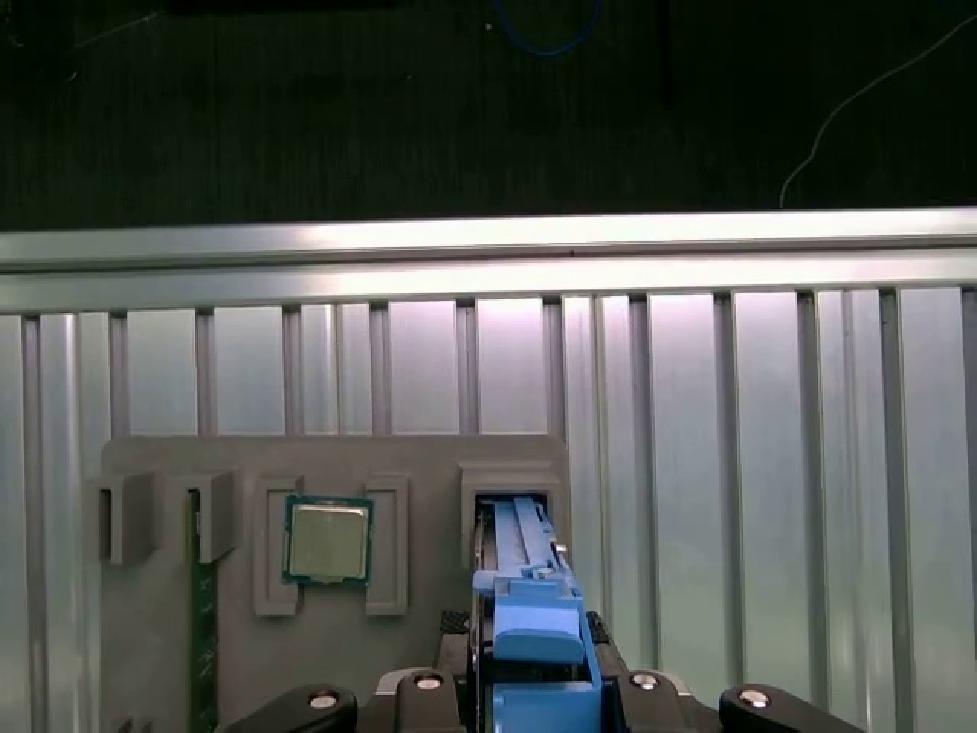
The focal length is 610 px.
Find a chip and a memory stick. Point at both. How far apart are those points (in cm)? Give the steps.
Chip: pixel (328, 541), depth ~ 25.3 cm
Memory stick: pixel (200, 611), depth ~ 25.0 cm
Offset in the image plane ~ 6.1 cm
Depth offset = 25.3 - 25.0 = 0.3 cm
Straight-line distance = sqrt(offset in the image plane**2 + depth offset**2) = sqrt(6.1**2 + 0.3**2) = 6.1 cm
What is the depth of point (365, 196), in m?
1.078
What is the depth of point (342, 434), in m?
0.273
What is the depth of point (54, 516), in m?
0.269
